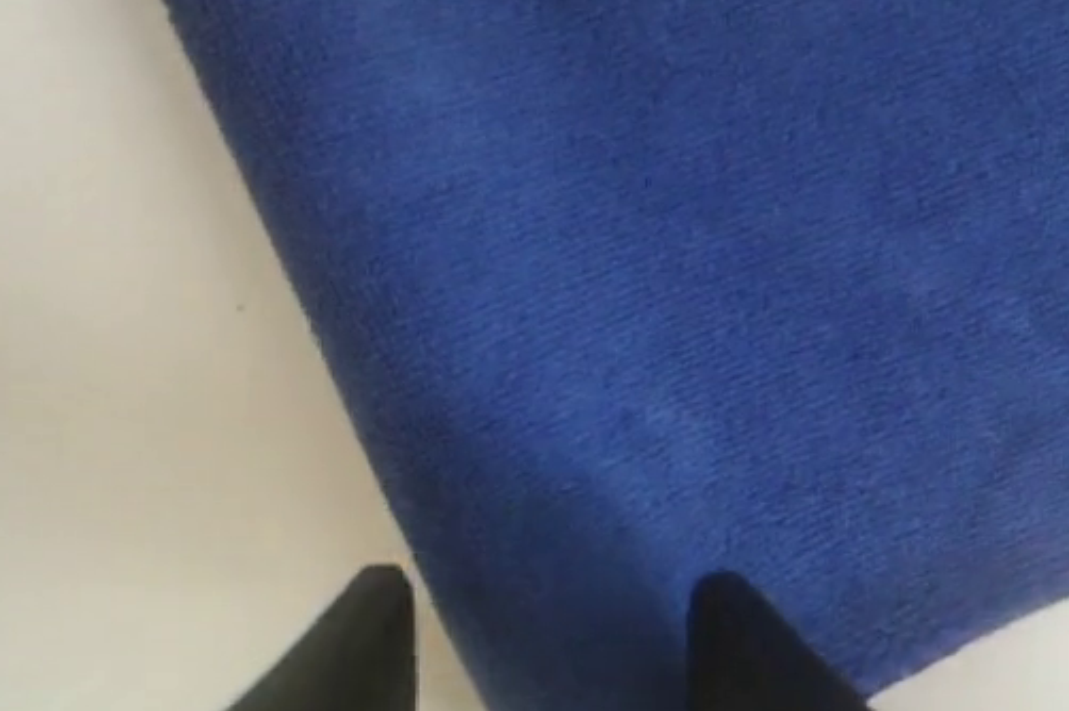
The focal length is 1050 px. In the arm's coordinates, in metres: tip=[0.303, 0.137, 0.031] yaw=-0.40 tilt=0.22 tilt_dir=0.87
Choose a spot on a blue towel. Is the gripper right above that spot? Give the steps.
Blue towel: pixel (782, 245)
Going straight down, the gripper lands at: (545, 643)
Error right in the picture ≈ 0.029 m
Error up in the picture ≈ 0.047 m
Picture right, in the arm's axes = (cos(yaw), sin(yaw)) = (cos(-0.40), sin(-0.40)) = (0.921, -0.389)
Picture up, in the arm's axes = (-sin(yaw), cos(yaw)) = (0.389, 0.921)
Move = error right * picture right + error up * picture up = 0.029 * (0.921, -0.389) + 0.047 * (0.389, 0.921) = (0.045, 0.032) m
Target = tip + move = (0.303, 0.137) + (0.045, 0.032) = (0.348, 0.169) m
Distance to move = sqrt(0.045^2 + 0.032^2) = 0.055 m
Lined up (within 0.02 m)? 0.055 >= 0.02, so no
